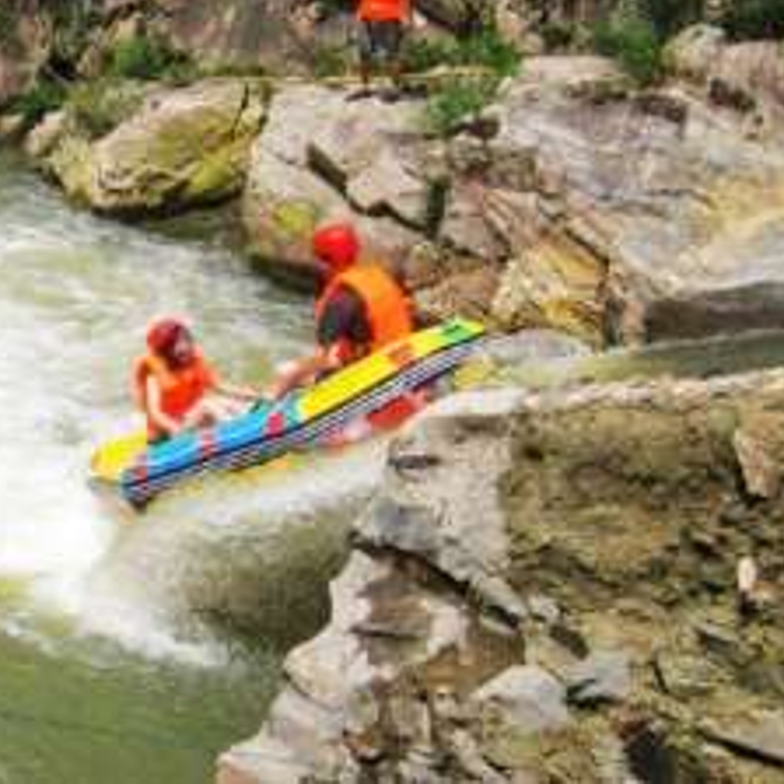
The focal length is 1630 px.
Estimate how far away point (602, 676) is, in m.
5.70
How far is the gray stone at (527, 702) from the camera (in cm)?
575.0
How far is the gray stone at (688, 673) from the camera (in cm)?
561.7
